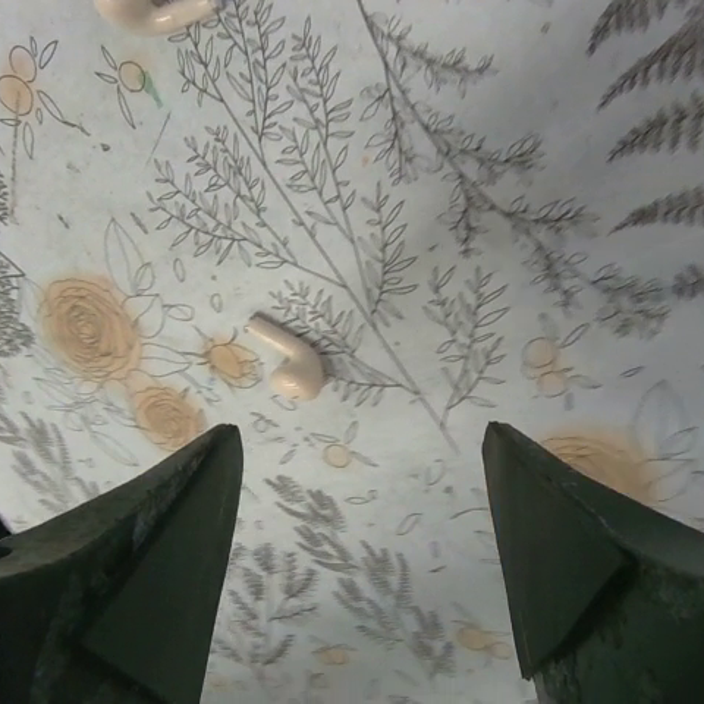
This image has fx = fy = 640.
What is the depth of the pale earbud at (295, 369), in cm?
20.0
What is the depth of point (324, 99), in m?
0.168
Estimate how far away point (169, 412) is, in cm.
22.9
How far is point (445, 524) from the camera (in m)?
0.217
